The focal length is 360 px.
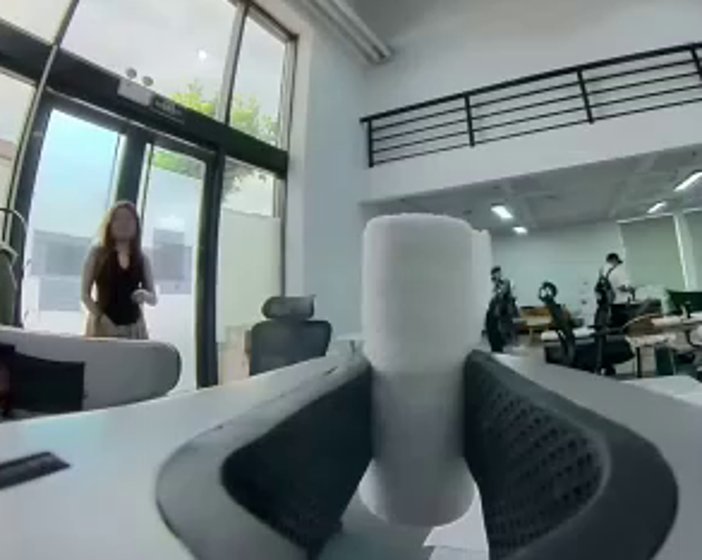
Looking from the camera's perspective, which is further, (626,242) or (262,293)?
(626,242)

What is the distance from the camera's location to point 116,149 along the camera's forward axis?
8.364ft

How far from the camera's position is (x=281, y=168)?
12.839 feet

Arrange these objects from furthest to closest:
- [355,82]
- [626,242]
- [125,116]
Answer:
[626,242] > [355,82] > [125,116]

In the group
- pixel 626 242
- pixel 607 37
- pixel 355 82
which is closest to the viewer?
pixel 607 37

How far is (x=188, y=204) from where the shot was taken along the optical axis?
308.4 centimetres

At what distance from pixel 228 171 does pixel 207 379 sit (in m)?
1.924

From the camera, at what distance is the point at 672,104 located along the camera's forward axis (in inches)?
104.20

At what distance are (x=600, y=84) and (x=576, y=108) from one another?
0.446 m

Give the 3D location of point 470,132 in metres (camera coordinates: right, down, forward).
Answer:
(1.470, -1.806, 4.036)

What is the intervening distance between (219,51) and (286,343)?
300.0cm

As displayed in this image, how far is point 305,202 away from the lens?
153.67 inches

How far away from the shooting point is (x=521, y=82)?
141.68 inches

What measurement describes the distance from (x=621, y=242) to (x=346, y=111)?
18.627 feet

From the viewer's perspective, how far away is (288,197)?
398.7 cm

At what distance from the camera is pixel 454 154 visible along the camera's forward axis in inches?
159.25

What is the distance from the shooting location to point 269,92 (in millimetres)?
3848

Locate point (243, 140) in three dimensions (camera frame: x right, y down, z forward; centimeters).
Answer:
(-110.8, -132.9, 339.3)

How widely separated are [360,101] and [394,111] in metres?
0.584

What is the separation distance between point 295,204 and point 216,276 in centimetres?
116.8

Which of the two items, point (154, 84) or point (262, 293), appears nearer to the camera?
point (154, 84)

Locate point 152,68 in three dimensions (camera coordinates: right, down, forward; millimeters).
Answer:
(-1787, -1673, 2627)

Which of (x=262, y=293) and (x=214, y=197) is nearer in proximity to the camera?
(x=214, y=197)
